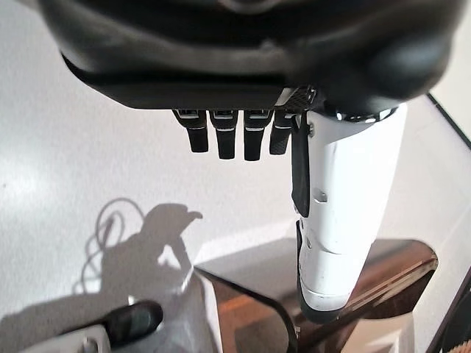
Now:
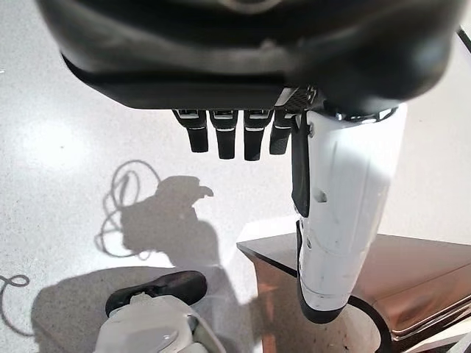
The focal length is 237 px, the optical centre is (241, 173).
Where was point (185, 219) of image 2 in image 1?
[138, 247]
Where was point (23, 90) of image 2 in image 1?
out of view
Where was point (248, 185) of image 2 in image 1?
[204, 206]
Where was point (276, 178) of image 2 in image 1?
[232, 197]
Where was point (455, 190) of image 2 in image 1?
[405, 193]
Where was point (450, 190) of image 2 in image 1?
[399, 194]
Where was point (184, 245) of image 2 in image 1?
[138, 273]
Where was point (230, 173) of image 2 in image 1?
[185, 196]
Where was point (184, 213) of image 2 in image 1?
[137, 241]
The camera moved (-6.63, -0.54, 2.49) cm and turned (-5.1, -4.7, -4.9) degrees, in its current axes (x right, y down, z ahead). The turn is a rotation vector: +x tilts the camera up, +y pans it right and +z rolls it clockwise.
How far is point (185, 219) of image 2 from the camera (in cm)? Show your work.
In image 1: (138, 247)
Lens distortion: small
Corrected for the turn = (138, 247) rotated by (5.1, 4.7, 4.9) degrees = (158, 215)
Disparity in x = 158 - 185 = -27 px
Pixels from centre = 158 - 241 = -83 px
Depth = (focal length * move right - pixels from centre * move ahead) / disparity = (237 * (-6.63) - (-83) * 2.49) / (-27) = (-1571.31 - (-206.67)) / (-27) = -1364.64 / (-27) = 50.5 cm
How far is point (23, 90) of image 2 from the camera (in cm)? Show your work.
In image 1: out of view, so can't triangulate
Estimated depth: about 49.0 cm
